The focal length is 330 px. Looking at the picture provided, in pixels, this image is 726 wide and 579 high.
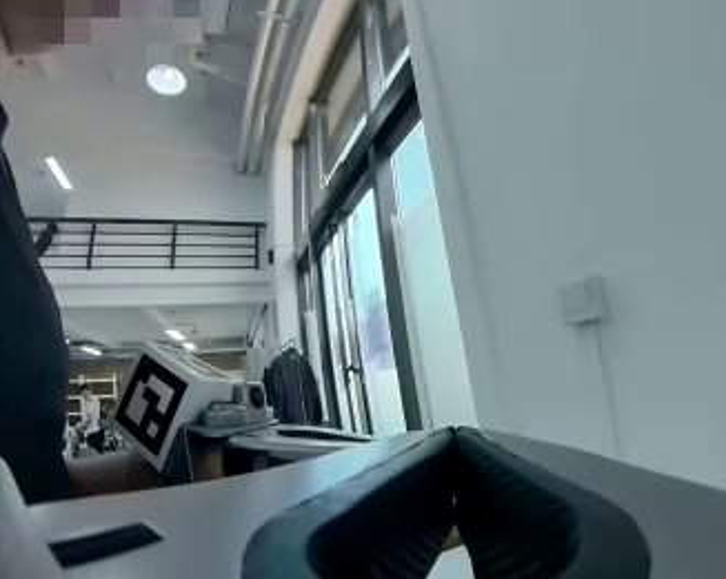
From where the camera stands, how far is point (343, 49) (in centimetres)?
317.6

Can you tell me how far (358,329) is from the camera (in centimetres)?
244.3

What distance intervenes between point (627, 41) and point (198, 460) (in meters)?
0.785

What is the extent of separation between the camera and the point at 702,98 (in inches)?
10.87

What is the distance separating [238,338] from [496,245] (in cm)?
571.8

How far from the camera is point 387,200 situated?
6.346 ft

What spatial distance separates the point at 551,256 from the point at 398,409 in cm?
155.7

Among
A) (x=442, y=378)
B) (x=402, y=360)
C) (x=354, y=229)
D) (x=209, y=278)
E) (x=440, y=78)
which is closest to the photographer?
(x=440, y=78)

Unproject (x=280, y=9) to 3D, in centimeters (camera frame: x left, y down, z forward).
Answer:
(101.5, -279.7, 291.8)

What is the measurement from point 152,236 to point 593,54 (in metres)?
5.503

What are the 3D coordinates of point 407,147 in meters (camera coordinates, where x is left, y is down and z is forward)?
(-0.226, -0.811, 1.820)

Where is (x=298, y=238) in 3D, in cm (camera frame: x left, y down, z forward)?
(80.9, -62.6, 427.4)

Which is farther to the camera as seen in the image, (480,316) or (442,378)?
(442,378)

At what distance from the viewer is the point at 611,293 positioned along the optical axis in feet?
1.516

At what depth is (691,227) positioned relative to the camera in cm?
32.3

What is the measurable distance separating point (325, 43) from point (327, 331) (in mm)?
2940

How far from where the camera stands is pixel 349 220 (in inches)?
102.82

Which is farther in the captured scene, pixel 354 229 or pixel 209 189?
pixel 209 189

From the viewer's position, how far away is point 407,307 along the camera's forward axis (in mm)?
1808

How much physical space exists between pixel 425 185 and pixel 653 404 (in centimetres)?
145.8

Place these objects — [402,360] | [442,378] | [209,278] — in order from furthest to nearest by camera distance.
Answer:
[209,278] → [402,360] → [442,378]

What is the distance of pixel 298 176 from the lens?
4.505 metres

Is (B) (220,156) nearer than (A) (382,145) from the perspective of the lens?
No
